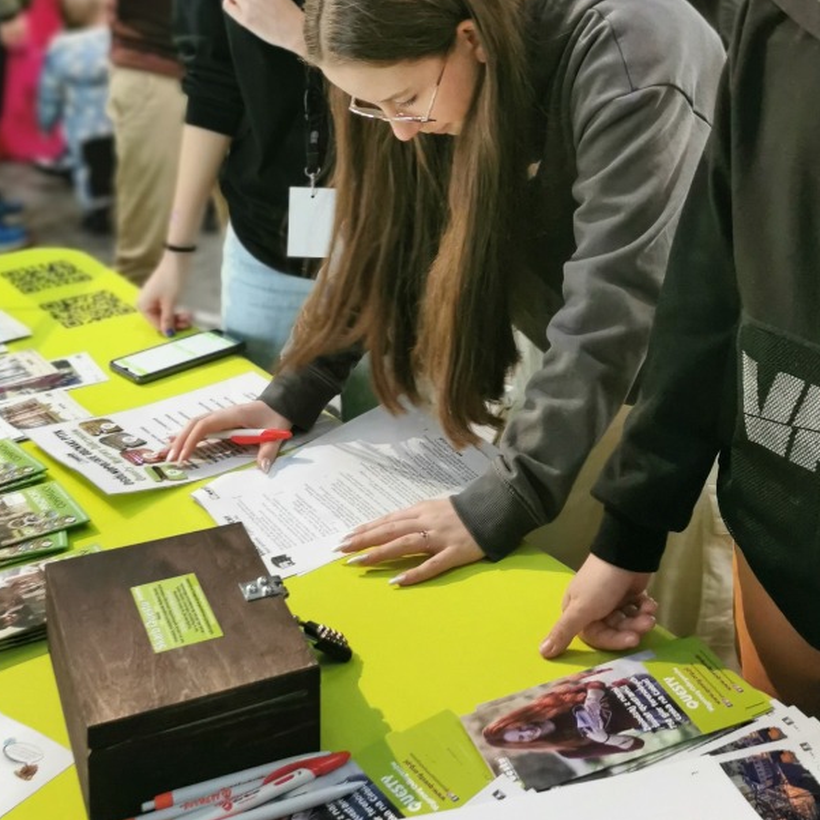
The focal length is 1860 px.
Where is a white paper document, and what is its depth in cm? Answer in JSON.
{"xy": [338, 489], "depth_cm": 154.8}
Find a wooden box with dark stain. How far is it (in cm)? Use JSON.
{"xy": [180, 684], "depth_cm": 115.7}
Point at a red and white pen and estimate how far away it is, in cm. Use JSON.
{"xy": [256, 796], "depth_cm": 116.3}
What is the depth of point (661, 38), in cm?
149.2
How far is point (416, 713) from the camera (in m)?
1.27
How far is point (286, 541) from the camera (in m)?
1.47
